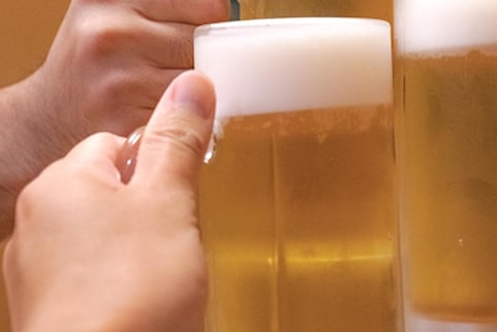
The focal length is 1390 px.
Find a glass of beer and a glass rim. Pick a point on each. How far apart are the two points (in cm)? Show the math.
Glass of beer: at (486, 169), depth: about 50.8 cm
Glass rim: at (287, 24), depth: about 47.9 cm
Offset across the image: about 8.7 cm
Depth offset = 50.8 - 47.9 = 2.9 cm
Total distance = sqrt(offset across the image^2 + depth offset^2) = sqrt(8.7^2 + 2.9^2) = 9.2 cm
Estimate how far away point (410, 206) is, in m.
0.524
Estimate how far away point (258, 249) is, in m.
0.485
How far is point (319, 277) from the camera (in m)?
0.483
